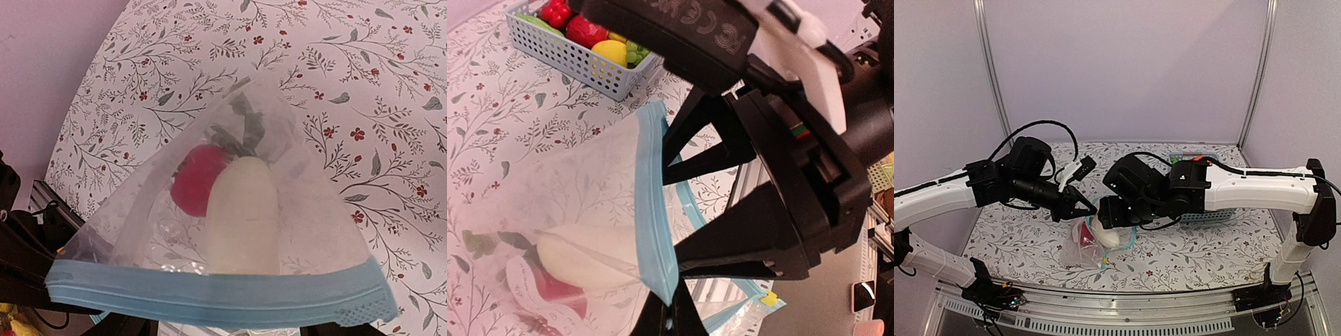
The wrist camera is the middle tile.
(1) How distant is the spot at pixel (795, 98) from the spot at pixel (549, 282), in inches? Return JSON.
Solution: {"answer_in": 11.9}
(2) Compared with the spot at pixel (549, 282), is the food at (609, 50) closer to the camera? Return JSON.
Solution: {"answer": false}
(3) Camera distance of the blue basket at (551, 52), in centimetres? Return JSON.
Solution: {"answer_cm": 34.6}
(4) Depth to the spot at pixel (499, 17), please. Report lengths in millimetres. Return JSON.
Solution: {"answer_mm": 387}
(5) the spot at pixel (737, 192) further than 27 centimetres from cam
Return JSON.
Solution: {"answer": true}
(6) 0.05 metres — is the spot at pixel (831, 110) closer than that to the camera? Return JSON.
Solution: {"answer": false}
